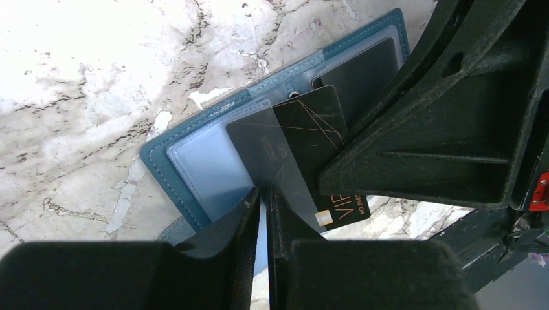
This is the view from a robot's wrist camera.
From the end effector fingertips to the black card located at (289, 138) it is 3.2 cm.
Projected onto the approach axis, the distance from the fingertips to the dark card located at (359, 77) comes to 5.0 cm.
Horizontally, the dark card located at (359, 77) is offset from the gripper to the right.
